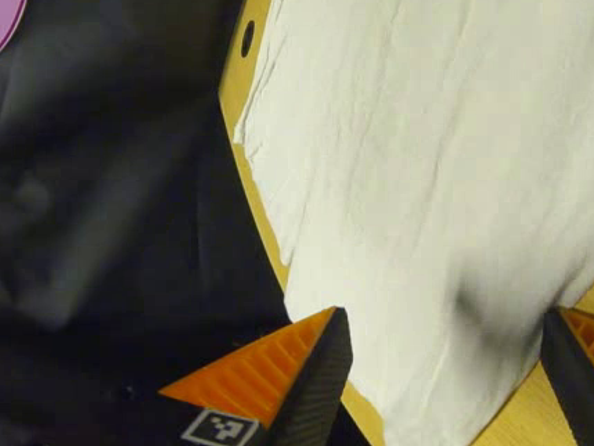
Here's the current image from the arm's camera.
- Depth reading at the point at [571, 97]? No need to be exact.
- 110 mm.
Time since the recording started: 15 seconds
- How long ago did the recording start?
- 15 seconds ago.
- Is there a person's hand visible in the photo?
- No, none is visible.
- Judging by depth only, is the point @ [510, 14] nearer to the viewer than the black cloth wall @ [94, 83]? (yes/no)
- Yes.
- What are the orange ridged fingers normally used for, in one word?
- Gripping
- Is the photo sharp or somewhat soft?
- Somewhat soft.
